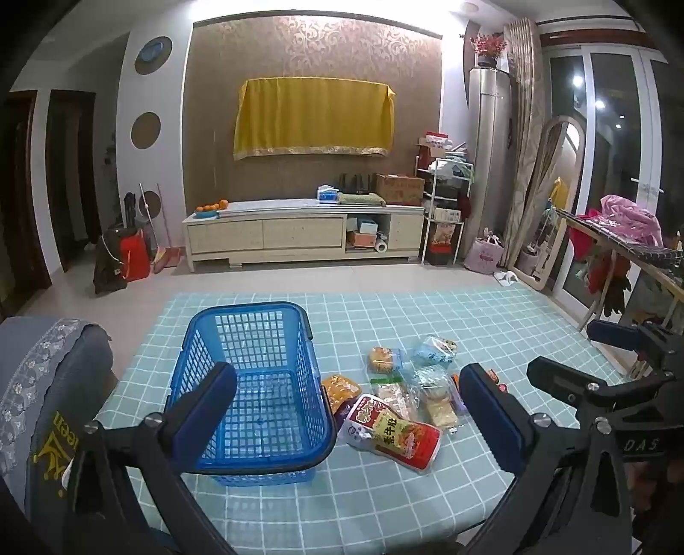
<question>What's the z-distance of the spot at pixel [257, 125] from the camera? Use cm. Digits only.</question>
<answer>146.1</answer>
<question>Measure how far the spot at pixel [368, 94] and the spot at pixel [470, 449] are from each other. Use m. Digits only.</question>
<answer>1.965</answer>
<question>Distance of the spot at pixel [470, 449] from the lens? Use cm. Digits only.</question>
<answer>30.2</answer>
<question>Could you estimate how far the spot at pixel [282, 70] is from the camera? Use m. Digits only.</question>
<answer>1.325</answer>
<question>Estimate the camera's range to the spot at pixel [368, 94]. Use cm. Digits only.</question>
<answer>147.4</answer>
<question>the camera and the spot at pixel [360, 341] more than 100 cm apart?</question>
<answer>Nope.</answer>
